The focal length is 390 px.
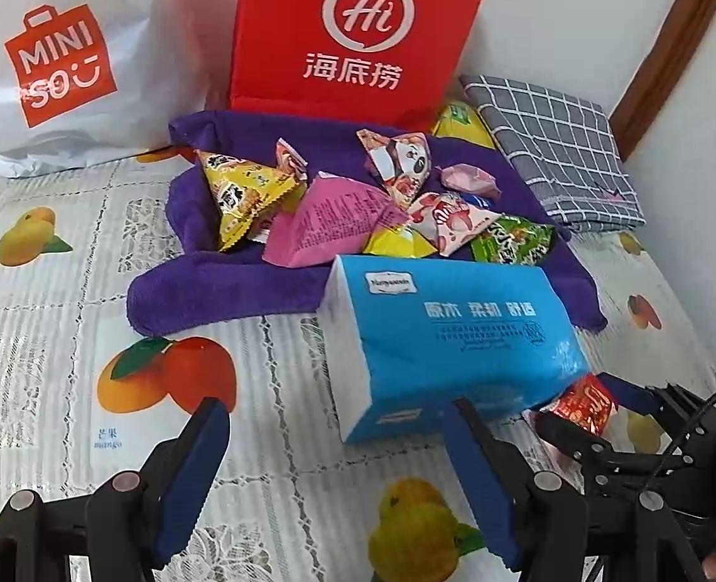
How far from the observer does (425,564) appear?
0.537 ft

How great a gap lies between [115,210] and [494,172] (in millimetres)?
385

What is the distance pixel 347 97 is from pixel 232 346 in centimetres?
27.2

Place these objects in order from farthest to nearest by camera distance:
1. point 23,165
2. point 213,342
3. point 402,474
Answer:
point 23,165 > point 213,342 > point 402,474

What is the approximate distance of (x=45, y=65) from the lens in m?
0.19

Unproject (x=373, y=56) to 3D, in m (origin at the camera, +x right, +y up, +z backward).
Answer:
(0.018, 0.225, -0.323)

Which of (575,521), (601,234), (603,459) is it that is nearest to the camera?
(575,521)

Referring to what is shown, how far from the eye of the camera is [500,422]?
0.23 m

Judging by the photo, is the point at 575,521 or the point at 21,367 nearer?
the point at 575,521

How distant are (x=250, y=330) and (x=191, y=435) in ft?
0.47

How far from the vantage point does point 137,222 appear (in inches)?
10.14

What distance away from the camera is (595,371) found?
292 millimetres

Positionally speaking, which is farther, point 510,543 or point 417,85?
point 417,85

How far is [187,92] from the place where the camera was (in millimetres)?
297

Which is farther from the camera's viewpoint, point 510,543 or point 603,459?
point 603,459

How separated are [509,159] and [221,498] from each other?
17.15 inches

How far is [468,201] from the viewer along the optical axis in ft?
1.18

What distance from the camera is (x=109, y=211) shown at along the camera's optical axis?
0.846 ft

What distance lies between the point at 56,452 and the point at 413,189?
333 mm

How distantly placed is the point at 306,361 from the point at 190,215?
0.12 m

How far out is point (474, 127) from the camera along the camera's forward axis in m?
0.43

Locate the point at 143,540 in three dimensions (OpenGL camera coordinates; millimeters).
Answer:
(-42, -49, -56)

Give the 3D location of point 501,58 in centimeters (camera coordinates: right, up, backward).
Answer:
(21.1, 33.5, -45.9)
